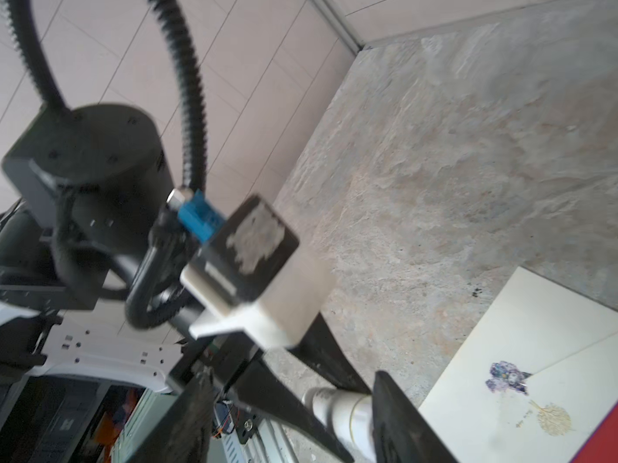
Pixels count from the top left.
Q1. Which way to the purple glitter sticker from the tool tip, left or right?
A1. Right

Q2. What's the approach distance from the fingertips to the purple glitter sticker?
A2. 132 mm

